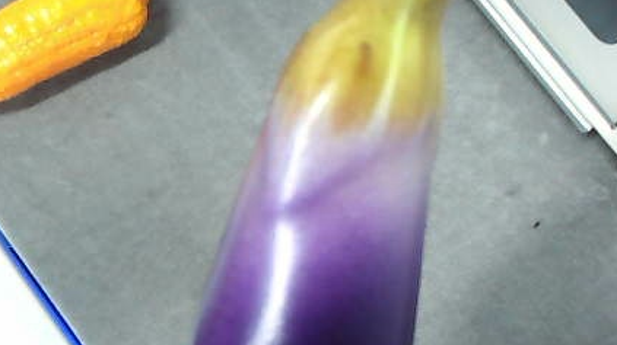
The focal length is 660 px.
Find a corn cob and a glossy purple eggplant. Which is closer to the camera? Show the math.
Corn cob: at (41, 34), depth ~ 35.9 cm
Glossy purple eggplant: at (317, 270), depth ~ 9.8 cm
Compare the depths: 9.8 < 35.9
Answer: glossy purple eggplant
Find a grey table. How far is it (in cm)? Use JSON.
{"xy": [536, 270], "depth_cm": 39.1}
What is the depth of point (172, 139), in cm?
39.2
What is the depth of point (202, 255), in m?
0.379
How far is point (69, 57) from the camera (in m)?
0.371
